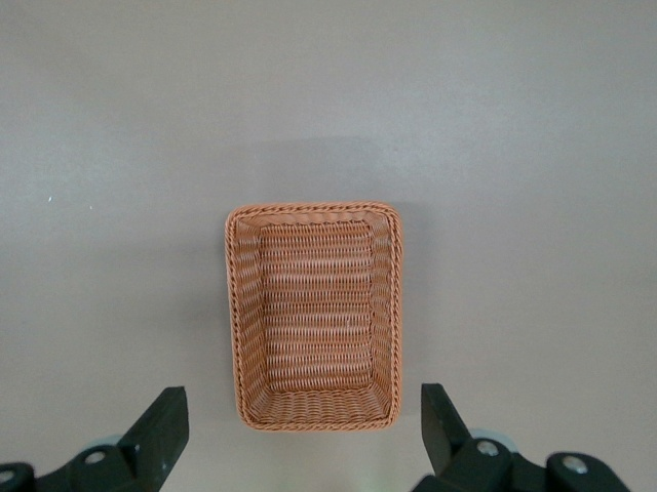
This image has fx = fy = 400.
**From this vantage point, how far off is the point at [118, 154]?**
Roughly 23.7 inches.

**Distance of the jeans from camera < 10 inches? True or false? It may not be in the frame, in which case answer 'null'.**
null

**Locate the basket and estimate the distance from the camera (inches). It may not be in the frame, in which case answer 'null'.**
[315, 317], 24.8 inches

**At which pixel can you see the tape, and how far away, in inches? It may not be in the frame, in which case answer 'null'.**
null

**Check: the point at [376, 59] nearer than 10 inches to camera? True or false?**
False.

